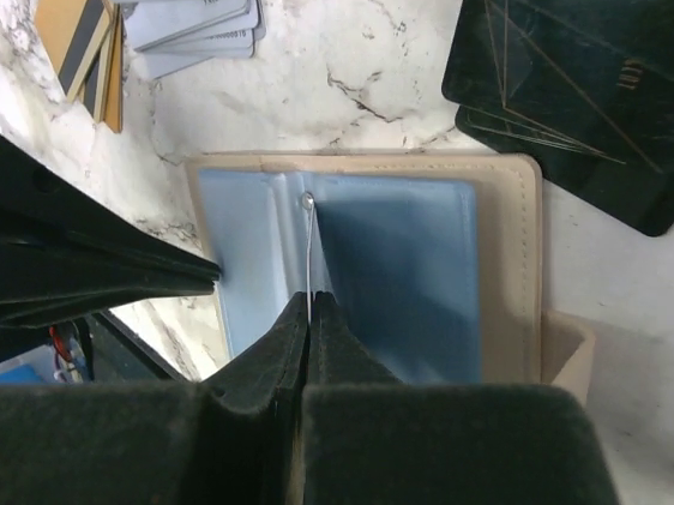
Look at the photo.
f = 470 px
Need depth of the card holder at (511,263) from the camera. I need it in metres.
0.119 m

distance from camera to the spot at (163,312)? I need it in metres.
0.294 m

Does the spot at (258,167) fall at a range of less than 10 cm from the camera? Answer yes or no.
no

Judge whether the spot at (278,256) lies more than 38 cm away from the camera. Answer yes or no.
no

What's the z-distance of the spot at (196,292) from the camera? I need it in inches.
7.7 in

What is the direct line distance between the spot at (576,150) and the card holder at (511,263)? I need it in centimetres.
3.2 cm

